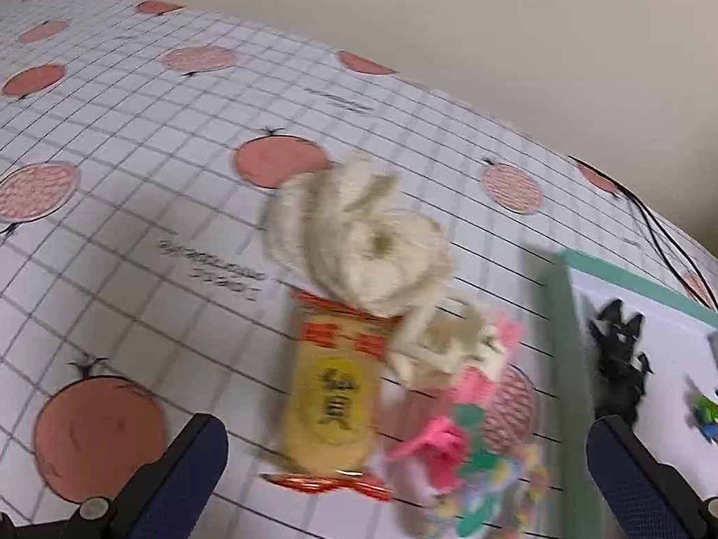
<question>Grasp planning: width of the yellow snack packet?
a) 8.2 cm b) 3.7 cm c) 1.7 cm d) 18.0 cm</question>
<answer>b) 3.7 cm</answer>
